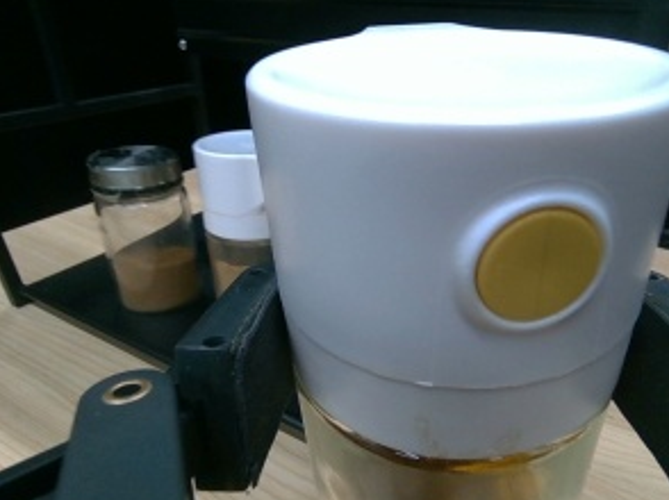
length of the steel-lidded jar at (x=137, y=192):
10.5 cm.
